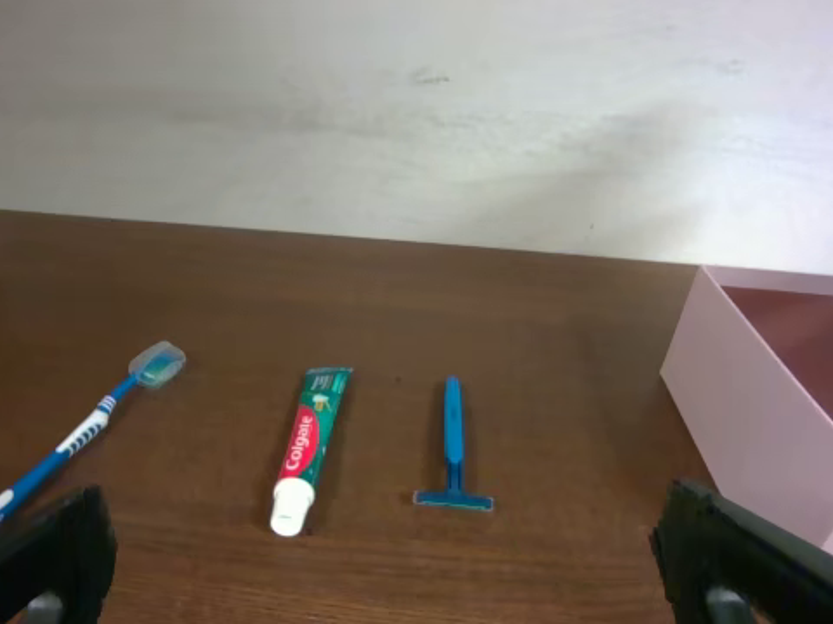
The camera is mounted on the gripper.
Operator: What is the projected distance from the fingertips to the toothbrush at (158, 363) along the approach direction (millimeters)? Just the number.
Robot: 265
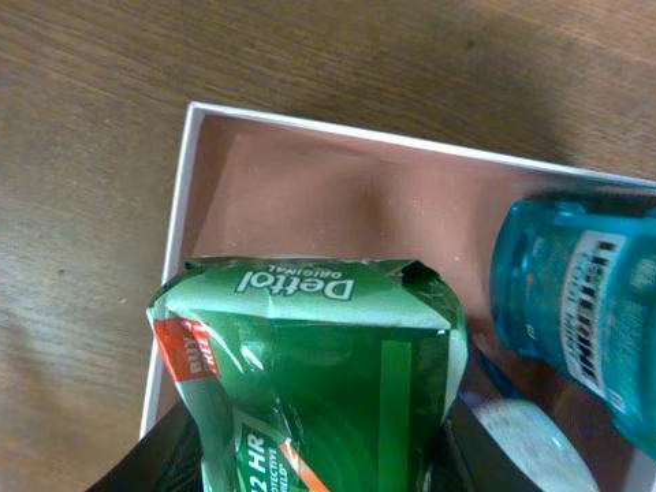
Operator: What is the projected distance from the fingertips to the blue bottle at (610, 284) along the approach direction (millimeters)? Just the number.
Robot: 55
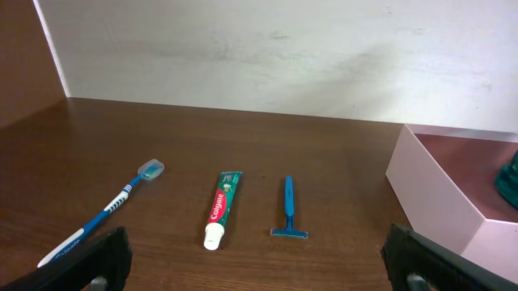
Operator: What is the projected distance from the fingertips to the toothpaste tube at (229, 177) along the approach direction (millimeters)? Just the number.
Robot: 250
